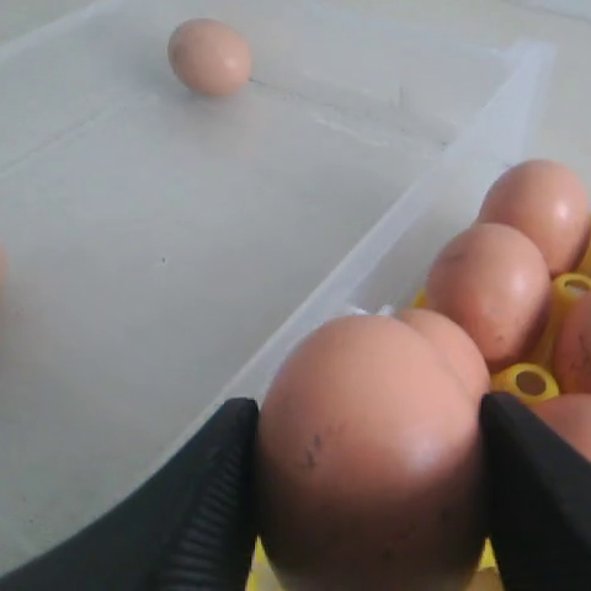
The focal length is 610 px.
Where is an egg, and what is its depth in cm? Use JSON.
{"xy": [368, 446], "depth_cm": 9.0}
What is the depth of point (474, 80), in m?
0.31
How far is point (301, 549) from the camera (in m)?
0.09
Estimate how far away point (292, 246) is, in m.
0.29
